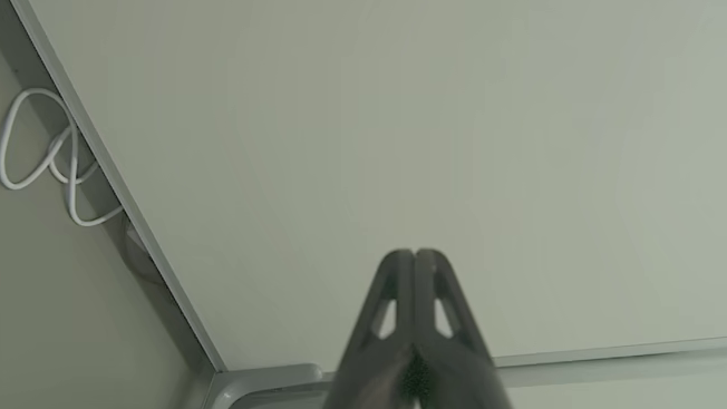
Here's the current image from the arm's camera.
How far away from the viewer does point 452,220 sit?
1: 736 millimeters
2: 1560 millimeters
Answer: 1: 736 millimeters
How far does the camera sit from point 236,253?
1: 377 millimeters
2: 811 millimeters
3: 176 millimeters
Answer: 2: 811 millimeters
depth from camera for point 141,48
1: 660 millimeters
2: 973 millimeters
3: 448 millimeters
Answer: 1: 660 millimeters
